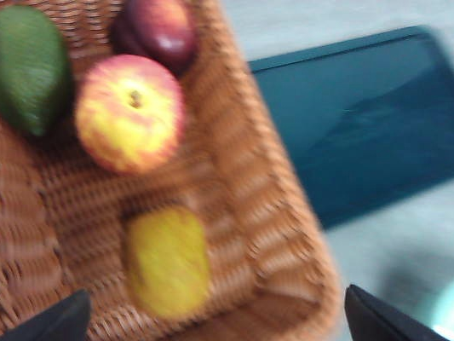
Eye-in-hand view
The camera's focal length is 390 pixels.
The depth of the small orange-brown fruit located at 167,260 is 232mm.
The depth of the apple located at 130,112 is 230mm.
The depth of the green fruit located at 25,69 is 239mm.
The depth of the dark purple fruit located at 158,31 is 258mm.
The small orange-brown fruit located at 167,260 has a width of 51mm.
